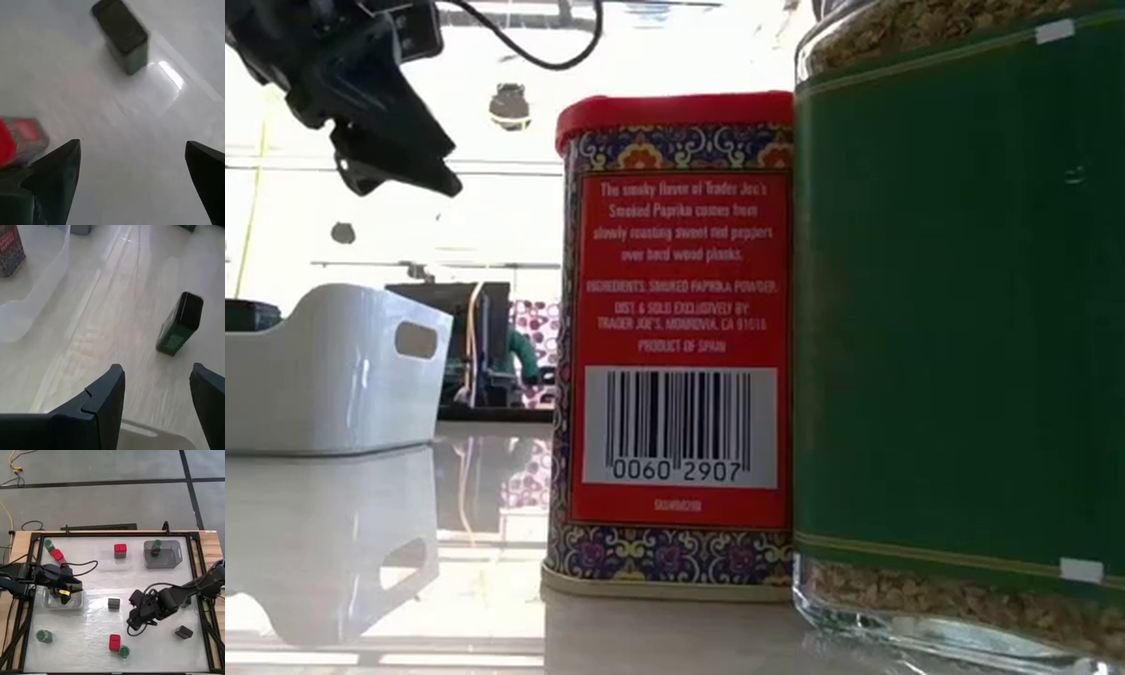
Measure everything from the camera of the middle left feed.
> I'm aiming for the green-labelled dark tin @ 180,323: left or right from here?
Right for the green-labelled dark tin @ 180,323.
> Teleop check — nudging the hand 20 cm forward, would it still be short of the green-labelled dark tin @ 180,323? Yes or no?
No
